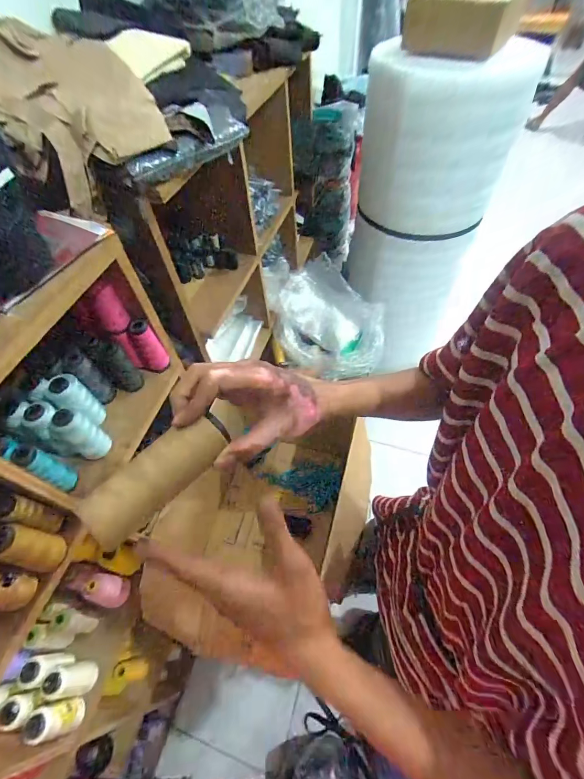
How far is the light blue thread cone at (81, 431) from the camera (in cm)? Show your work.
Opposite edges: (51, 418), (108, 452)
Actual span ≈ 10.9 cm
Span in the image = sqrt((108 - 51)^2 + (452 - 418)^2) = 66 px
Focal length ≈ 350 px
Distance from the camera = focal length * actual span / span in the image = 350 * 10.9 / 66 = 57.8 cm
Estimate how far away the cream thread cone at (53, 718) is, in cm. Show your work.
Opposite edges: (21, 732), (85, 710)
Actual span ≈ 12.2 cm
Span in the image = sqrt((85 - 21)^2 + (732 - 710)^2) = 68 px
Distance from the camera = focal length * actual span / span in the image = 350 * 12.2 / 68 = 62.8 cm
